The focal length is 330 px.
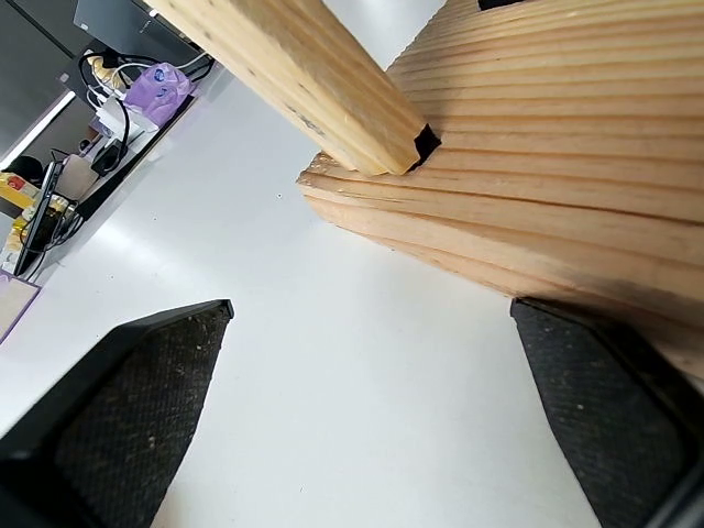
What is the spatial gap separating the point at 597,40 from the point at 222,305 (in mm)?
137

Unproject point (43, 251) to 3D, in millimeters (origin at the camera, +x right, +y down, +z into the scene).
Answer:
(-518, -56, 541)

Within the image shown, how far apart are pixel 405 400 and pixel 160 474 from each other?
66mm

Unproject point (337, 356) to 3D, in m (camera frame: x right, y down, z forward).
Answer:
(-0.009, 0.027, 0.127)

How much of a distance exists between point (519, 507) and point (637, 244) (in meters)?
0.064

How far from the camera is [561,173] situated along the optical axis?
8.4 centimetres

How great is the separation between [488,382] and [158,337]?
8.4 centimetres

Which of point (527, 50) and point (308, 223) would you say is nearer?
point (527, 50)

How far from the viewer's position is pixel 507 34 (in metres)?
0.129

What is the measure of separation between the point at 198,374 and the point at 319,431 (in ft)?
0.164

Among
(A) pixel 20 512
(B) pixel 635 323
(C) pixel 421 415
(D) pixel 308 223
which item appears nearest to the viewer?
(A) pixel 20 512

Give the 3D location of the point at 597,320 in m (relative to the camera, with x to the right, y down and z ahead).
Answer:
(0.051, 0.007, 0.072)

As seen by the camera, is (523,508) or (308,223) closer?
(523,508)

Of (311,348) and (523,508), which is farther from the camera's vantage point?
(311,348)

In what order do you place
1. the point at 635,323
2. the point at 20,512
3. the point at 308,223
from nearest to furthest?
the point at 20,512, the point at 635,323, the point at 308,223

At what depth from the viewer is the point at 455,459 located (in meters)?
0.089

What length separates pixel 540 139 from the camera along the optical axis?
0.093 m

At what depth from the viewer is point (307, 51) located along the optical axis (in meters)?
0.090

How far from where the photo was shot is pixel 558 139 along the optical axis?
0.090 meters

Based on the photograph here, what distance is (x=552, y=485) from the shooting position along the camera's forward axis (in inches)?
3.02

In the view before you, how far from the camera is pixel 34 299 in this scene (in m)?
0.401

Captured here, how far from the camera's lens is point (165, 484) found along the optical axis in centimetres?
6.7
